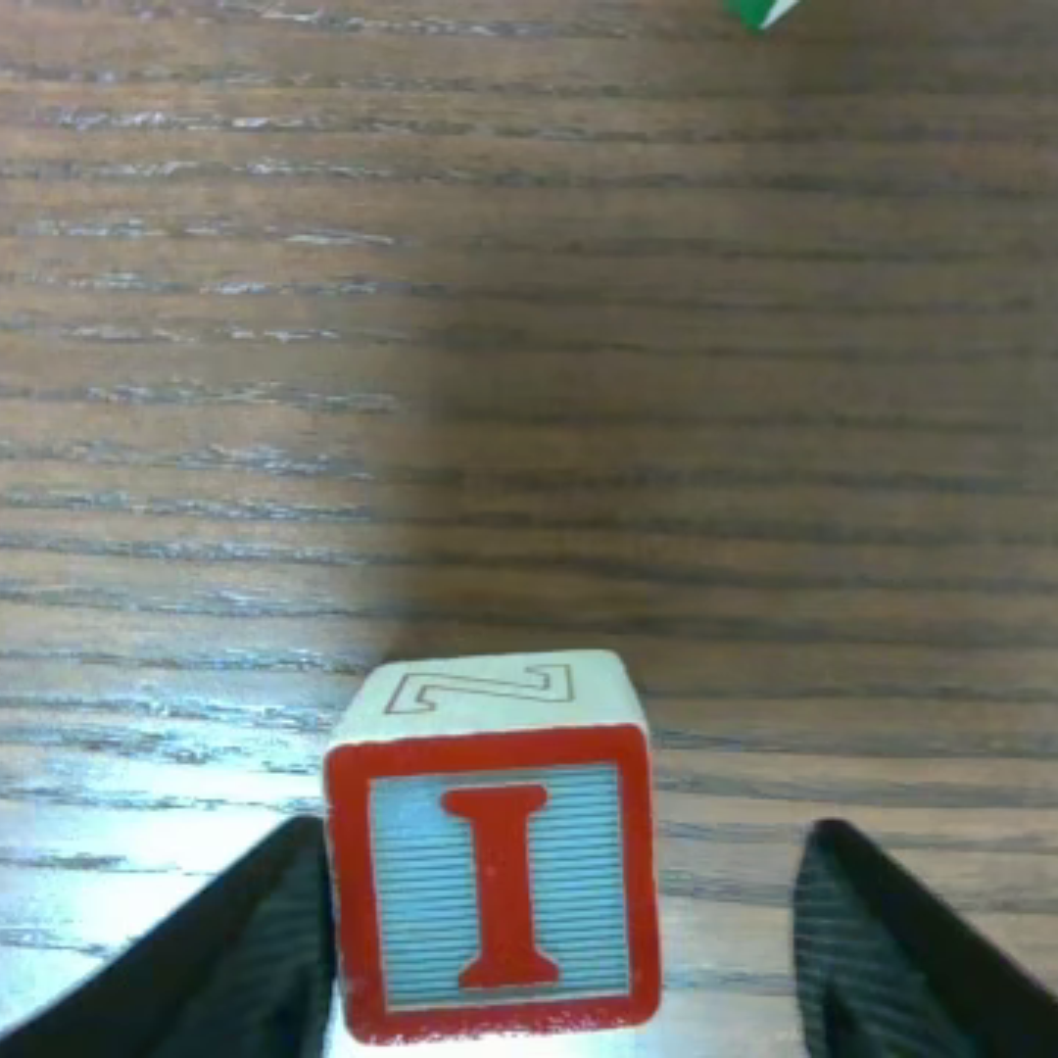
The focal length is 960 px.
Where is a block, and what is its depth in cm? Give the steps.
Location: (489, 747)
Endpoints: (332, 856), (652, 835)
Apparent size = √((652 − 332)² + (856 − 835)²) = 321 px
True size ≈ 2.8 cm
Depth = focal length × true size ÷ apparent size = 960 × 2.8 ÷ 321 = 8.4 cm
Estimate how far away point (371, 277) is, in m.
0.111
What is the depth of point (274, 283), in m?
0.111
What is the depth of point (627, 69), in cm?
11.0
